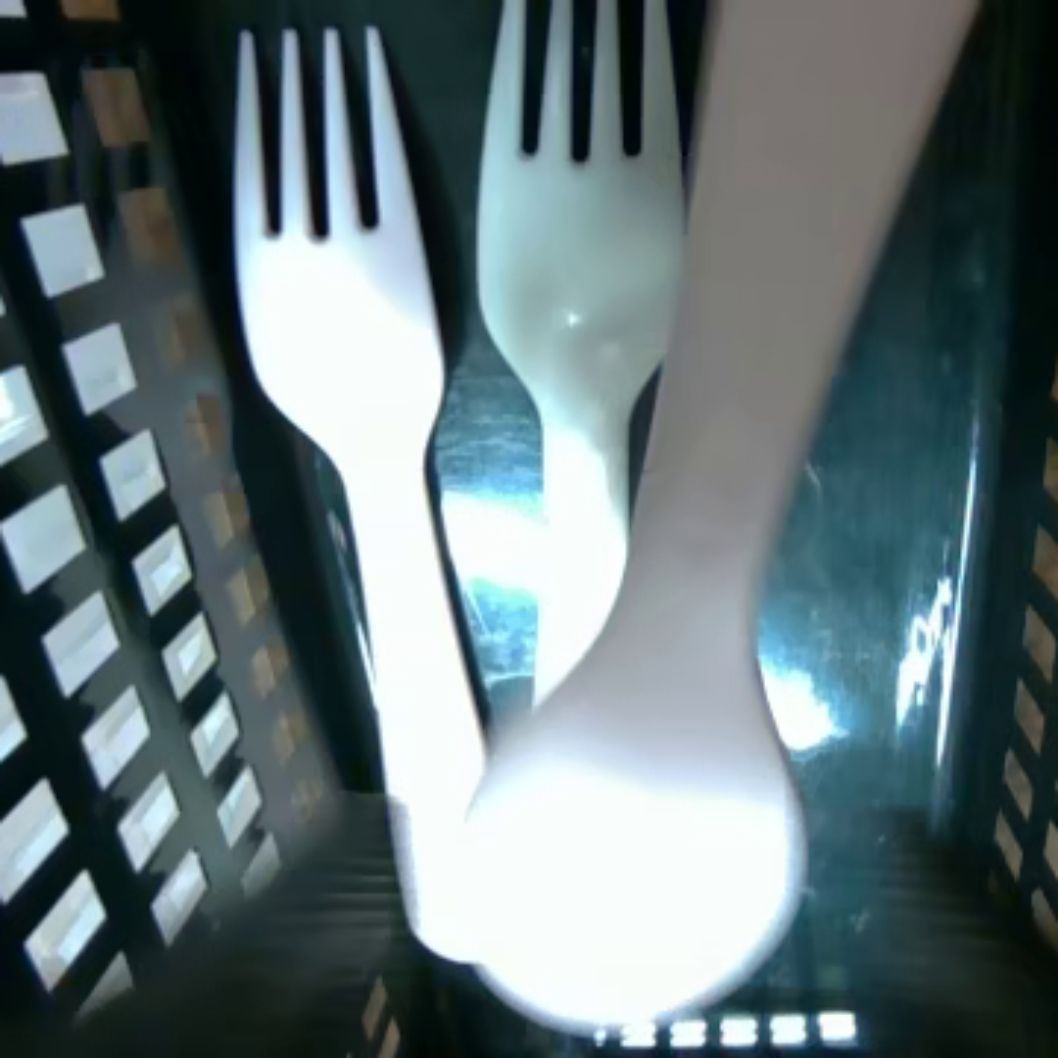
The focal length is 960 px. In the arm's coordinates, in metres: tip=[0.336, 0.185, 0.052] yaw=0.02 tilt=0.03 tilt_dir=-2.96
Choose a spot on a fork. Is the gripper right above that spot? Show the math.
Fork: at (333, 292)
Where the gripper would land: (646, 591)
Offset right in the picture ~ -0.040 m
Offset up in the picture ~ 0.047 m
Picture right, in the arm's axes = (cos(yaw), sin(yaw)) = (cos(0.02), sin(0.02)) = (1.000, 0.020)
Picture up, in the arm's axes = (-sin(yaw), cos(yaw)) = (-0.020, 1.000)
Move = offset right * picture right + offset up * picture up = -0.040 * (1.000, 0.020) + 0.047 * (-0.020, 1.000) = (-0.041, 0.046) m
Target = tip + move = (0.336, 0.185) + (-0.041, 0.046) = (0.295, 0.231) m
Distance to move = sqrt((-0.041)**2 + 0.046**2) = 0.062 m
Lined up (within 0.02 m)? 0.062 >= 0.02, so no
